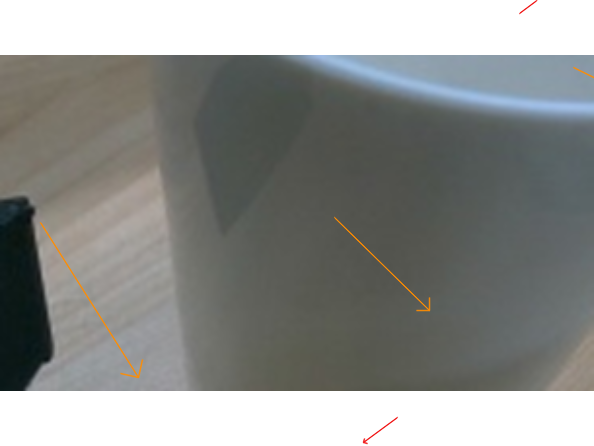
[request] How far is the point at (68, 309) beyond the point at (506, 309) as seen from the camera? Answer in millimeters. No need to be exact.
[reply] Approximately 84mm.
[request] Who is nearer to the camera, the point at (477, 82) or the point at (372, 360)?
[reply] The point at (372, 360).
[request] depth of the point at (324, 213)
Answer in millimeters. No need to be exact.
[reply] Approximately 71mm.
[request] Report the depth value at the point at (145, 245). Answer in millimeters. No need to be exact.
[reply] Approximately 178mm.
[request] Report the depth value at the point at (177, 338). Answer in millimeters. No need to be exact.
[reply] Approximately 159mm.
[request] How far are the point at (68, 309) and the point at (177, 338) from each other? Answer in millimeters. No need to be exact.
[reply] Approximately 26mm.
